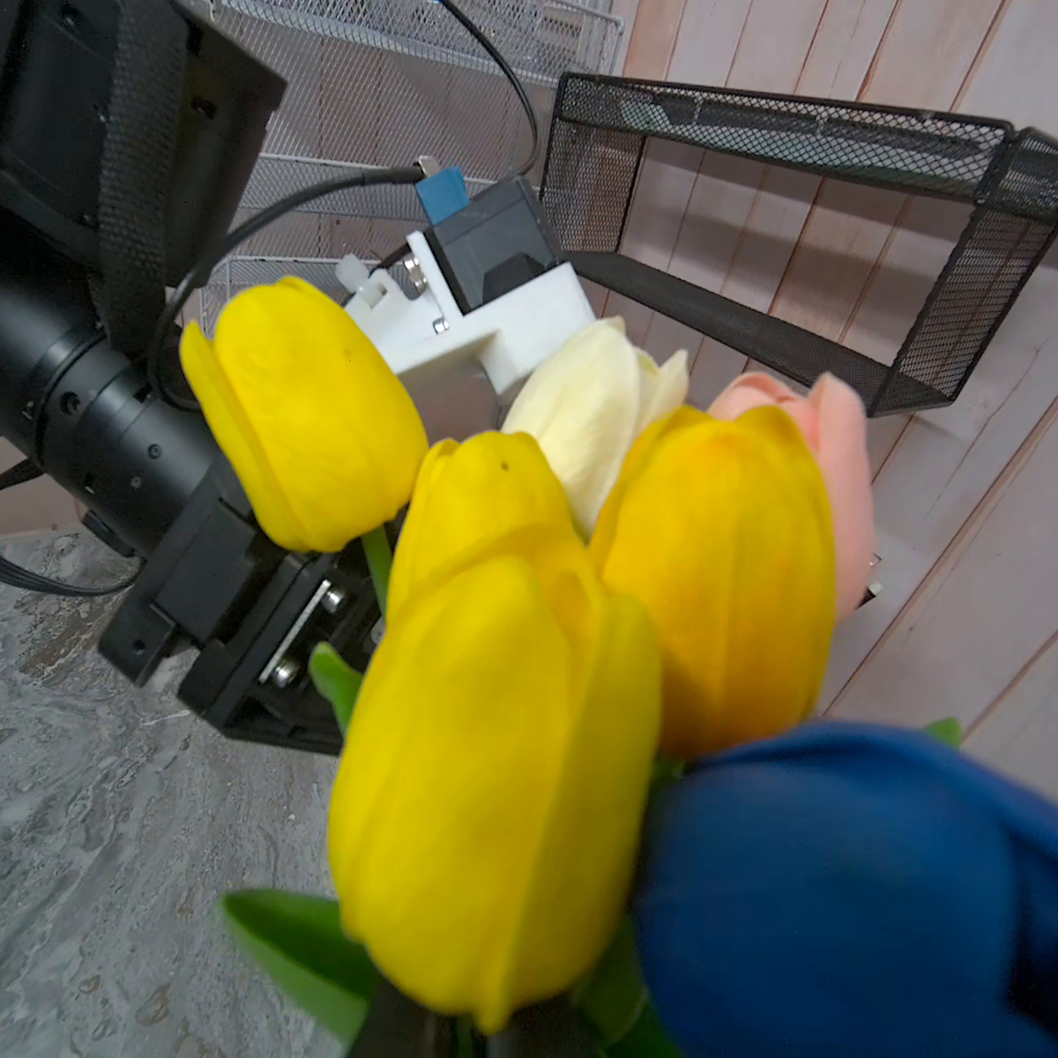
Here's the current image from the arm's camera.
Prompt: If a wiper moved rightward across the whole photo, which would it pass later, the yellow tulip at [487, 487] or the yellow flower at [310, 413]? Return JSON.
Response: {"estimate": "the yellow tulip"}

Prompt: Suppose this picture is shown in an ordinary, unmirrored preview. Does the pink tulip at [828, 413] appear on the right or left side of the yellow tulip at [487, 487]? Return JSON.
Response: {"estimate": "right"}

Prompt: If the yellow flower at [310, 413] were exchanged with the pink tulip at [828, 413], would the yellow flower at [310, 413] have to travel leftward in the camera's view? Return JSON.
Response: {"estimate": "no"}

